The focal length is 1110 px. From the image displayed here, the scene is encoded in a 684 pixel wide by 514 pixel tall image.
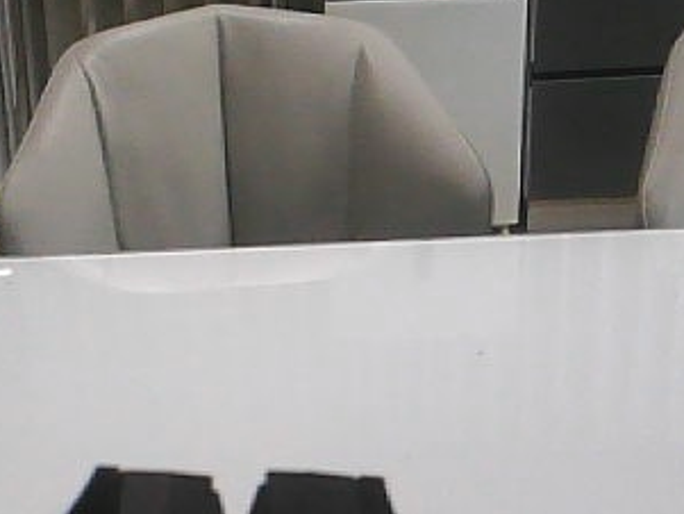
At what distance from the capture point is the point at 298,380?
660 mm

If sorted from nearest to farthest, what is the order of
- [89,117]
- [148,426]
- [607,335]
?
[148,426], [607,335], [89,117]

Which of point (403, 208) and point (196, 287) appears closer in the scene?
point (196, 287)

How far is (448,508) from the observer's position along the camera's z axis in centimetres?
51.8

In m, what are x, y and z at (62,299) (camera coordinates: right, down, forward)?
(-0.207, 0.031, 0.811)

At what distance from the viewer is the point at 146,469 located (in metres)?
0.553

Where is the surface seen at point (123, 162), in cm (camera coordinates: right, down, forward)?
(-22.9, -9.9, 116.1)

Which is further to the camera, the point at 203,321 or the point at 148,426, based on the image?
the point at 203,321

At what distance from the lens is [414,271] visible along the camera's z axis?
0.845 metres

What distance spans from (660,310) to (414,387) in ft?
0.664

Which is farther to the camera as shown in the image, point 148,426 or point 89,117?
point 89,117

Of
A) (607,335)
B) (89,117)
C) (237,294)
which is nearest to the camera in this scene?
(607,335)

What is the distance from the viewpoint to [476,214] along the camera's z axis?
111.3 centimetres

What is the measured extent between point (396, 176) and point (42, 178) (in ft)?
1.171

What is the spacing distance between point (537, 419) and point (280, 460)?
142 mm

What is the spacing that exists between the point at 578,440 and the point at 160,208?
690 millimetres

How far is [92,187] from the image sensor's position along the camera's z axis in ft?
3.717

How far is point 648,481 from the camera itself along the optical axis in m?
0.541

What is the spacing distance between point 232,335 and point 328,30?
0.568 metres

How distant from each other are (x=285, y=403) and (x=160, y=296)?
21.5cm

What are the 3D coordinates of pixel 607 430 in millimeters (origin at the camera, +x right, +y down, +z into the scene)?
(137, 90, 592)

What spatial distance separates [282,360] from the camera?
0.691 meters

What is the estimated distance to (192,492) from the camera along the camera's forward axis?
0.112 metres
